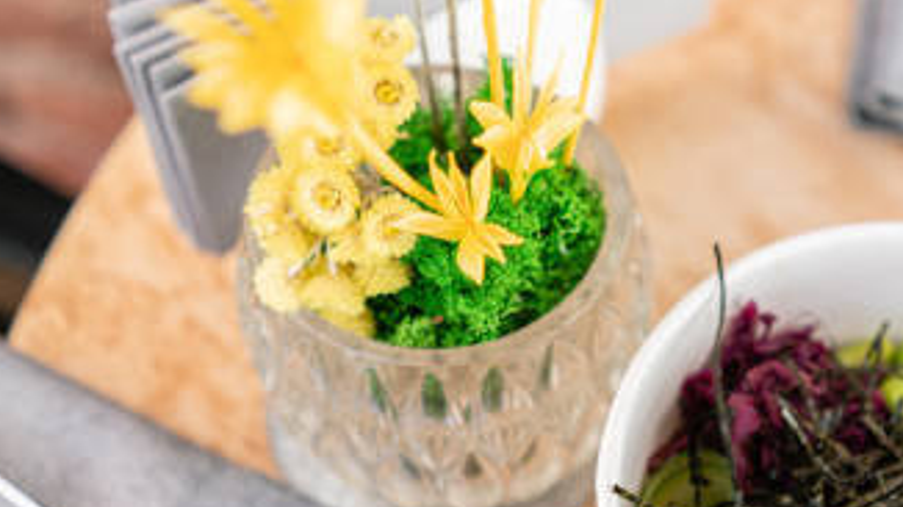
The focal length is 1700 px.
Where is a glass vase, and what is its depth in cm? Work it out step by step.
Pixel: (458, 403)
Endpoints: (281, 469), (646, 319)
Size in the image = sqrt((646 - 281)^2 + (469 - 319)^2) = 395 px
Physical size ≈ 9.6 cm
Distance from the camera = focal length * physical size / size in the image = 1700 * 9.6 / 395 = 41.3 cm
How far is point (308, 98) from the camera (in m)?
0.269
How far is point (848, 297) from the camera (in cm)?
43.0
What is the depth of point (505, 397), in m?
0.402
